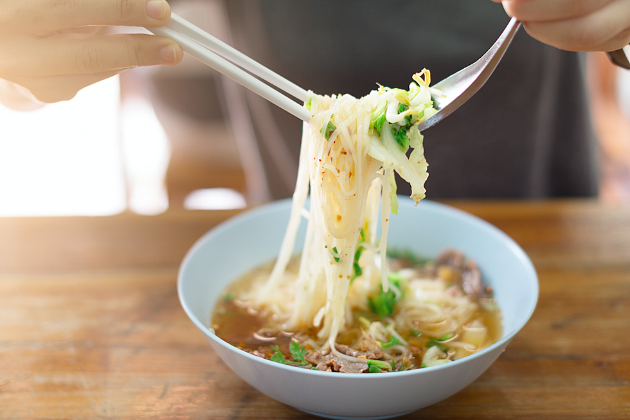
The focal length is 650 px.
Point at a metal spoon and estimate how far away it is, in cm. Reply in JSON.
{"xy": [469, 78], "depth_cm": 31.1}
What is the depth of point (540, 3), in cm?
29.7
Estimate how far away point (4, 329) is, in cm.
35.8
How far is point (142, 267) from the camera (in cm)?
41.2
